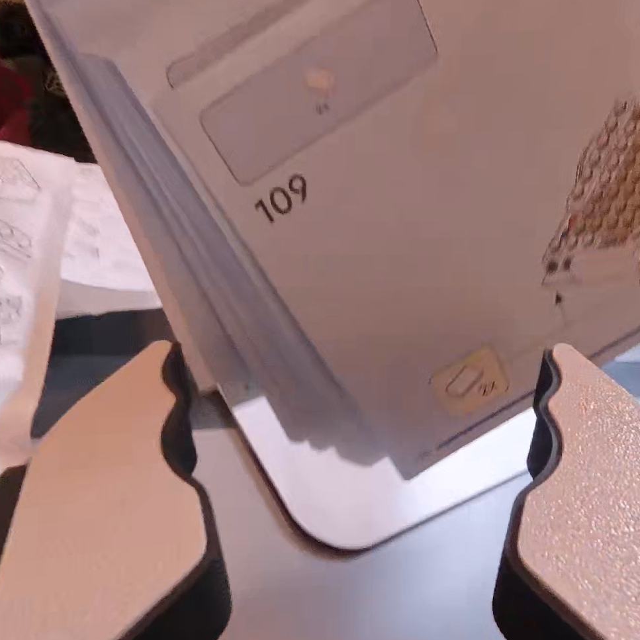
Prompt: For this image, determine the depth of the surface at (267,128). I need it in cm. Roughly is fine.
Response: 12 centimetres

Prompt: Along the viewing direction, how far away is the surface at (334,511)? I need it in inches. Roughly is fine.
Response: 10 inches

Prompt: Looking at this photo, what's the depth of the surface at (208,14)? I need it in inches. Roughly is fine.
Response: 4 inches

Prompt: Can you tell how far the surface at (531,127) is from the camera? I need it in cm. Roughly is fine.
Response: 13 centimetres

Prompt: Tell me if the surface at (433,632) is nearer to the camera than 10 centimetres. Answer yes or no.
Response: no

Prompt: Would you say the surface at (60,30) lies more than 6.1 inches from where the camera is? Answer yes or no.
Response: no

